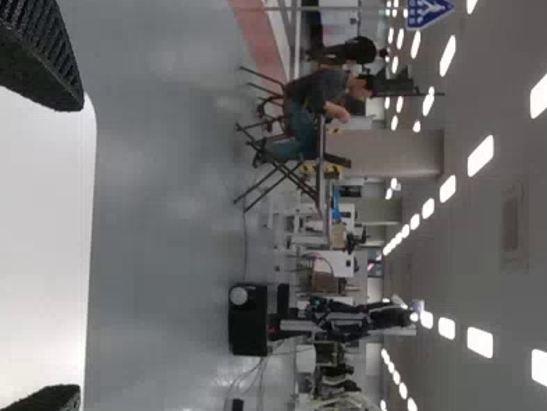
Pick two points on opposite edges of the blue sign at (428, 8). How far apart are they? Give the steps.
Physical size ≈ 45.9 cm
Endpoints: (407, 8), (453, 8)
Size in pixels = 453 − 407 = 46 px
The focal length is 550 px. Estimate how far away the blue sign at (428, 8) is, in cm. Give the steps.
Depth = focal length × physical size / size in pixels = 550 × 45.9 / 46 = 548.8 cm
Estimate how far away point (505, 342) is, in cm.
574.1
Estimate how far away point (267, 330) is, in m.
4.522
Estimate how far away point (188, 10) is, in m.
3.372
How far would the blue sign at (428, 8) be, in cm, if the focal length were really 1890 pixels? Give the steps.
Depth = focal length × physical size / size in pixels = 1890 × 45.9 / 46 = 1885.9 cm
